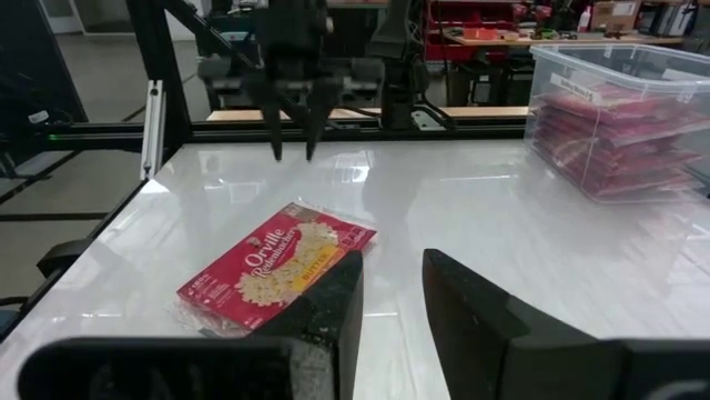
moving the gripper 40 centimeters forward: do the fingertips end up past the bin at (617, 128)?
Yes

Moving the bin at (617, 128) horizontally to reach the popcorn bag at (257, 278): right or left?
left

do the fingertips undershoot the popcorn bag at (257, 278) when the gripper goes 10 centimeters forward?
Yes

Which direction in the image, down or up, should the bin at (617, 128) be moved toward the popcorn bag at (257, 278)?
down

